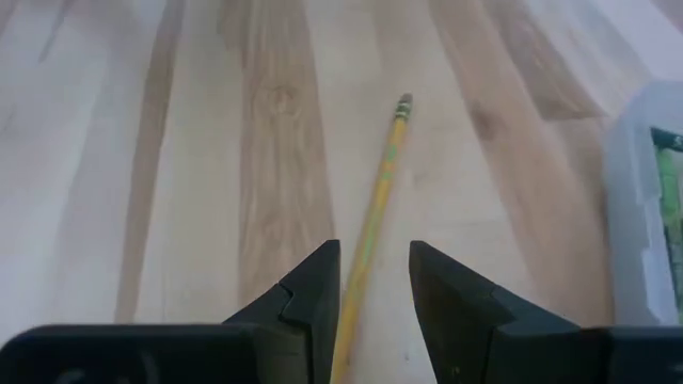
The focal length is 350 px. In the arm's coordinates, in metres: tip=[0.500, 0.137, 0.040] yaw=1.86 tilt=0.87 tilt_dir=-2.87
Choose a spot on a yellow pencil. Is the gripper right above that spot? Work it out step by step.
Yellow pencil: at (364, 255)
Where the gripper would land: (364, 292)
Error right in the image ≈ 0.001 m
Error up in the image ≈ 0.017 m
Image right, in the arm's axes = (cos(yaw), sin(yaw)) = (cos(1.86), sin(1.86)) = (-0.285, 0.958)
Image up, in the arm's axes = (-sin(yaw), cos(yaw)) = (-0.958, -0.285)
Move = error right · image right + error up · image up = 0.001 · (-0.285, 0.958) + 0.017 · (-0.958, -0.285) = (-0.017, -0.004) m
Target = tip + move = (0.500, 0.137) + (-0.017, -0.004) = (0.483, 0.133) m
Distance to move = √((-0.017)² + (-0.004)²) = 0.017 m
Lined up (within 0.02 m)? 0.017 < 0.02, so yes
